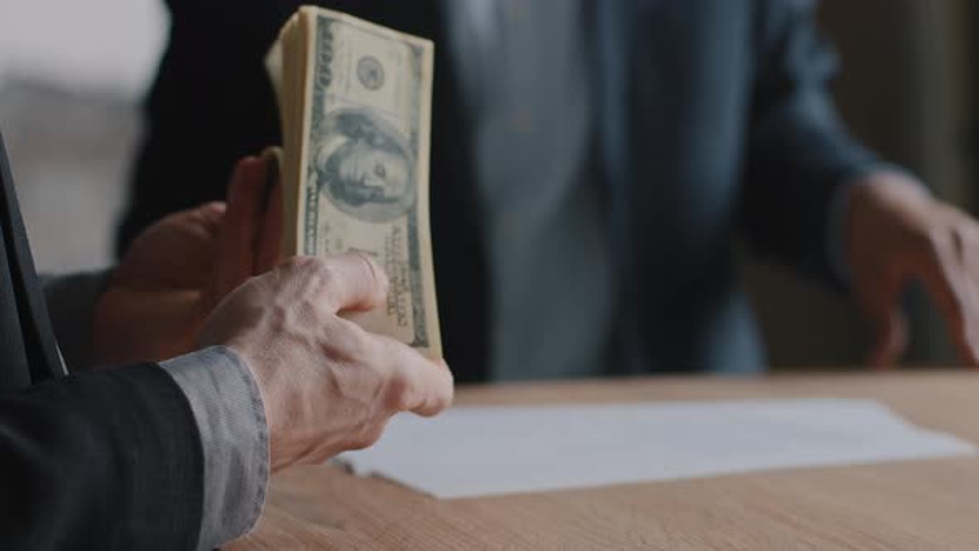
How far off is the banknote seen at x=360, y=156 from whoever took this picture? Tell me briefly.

Seen from the camera, the banknote seen at x=360, y=156 lies at a depth of 72.3cm.

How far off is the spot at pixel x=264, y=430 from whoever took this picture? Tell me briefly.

Seen from the camera, the spot at pixel x=264, y=430 lies at a depth of 62.7cm.

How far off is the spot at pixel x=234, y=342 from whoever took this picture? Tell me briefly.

Seen from the camera, the spot at pixel x=234, y=342 lies at a depth of 63.9cm.

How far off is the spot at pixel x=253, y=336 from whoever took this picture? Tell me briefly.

Seen from the camera, the spot at pixel x=253, y=336 lies at a depth of 64.1cm.

